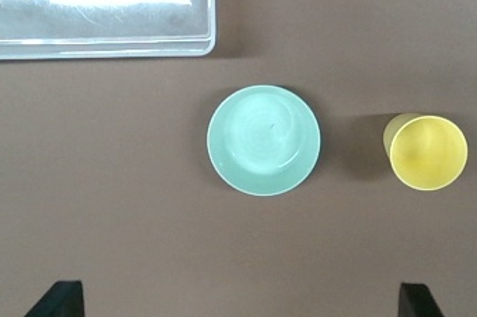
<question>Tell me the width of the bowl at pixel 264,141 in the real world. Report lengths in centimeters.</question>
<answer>12.3 centimeters.</answer>
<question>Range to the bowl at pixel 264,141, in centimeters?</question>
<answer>60.8 centimeters.</answer>
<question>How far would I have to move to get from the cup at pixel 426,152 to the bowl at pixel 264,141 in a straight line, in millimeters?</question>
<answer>182 millimeters.</answer>
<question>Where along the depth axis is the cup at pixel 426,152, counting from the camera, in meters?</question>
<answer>0.591 meters.</answer>
